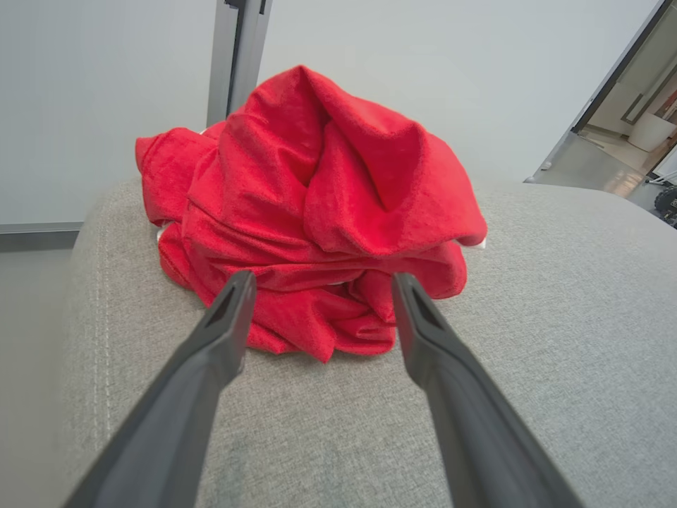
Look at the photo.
Question: Relative to the camera, is pixel column 285, row 452 farther off than pixel column 199, row 270? Return JSON.
Answer: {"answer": false}

Question: What depth does the camera see pixel column 649, row 85 at, in inches? Round it. Return JSON.
Answer: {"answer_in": 123}

Question: Give the depth of pixel column 224, row 73 relative to the camera. In inches, please. Round it. Return JSON.
Answer: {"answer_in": 21}

Question: Which one is closer up, pixel column 79, row 209 or pixel column 400, row 427? Return JSON.
Answer: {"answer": "pixel column 400, row 427"}

Question: How far off is pixel column 65, row 30 from whoever took this picture, in inches? Round it. Return JSON.
Answer: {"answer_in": 16}

Question: Kindly provide the distance between pixel column 649, row 85 and pixel column 400, row 427. In inches, please. Round it. Return JSON.
Answer: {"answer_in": 169}

